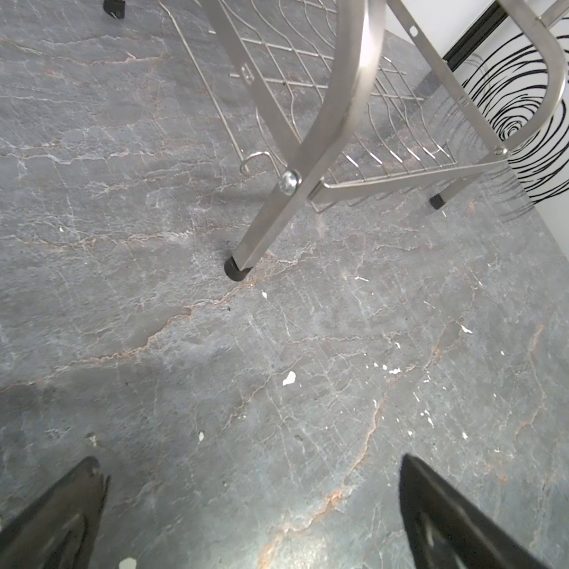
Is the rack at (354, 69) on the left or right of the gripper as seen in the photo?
The rack at (354, 69)? right.
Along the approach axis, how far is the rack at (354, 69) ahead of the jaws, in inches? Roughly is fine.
3 inches in the pointing direction.
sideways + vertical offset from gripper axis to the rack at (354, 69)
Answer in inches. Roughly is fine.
Shift 1 inch right and 4 inches up.
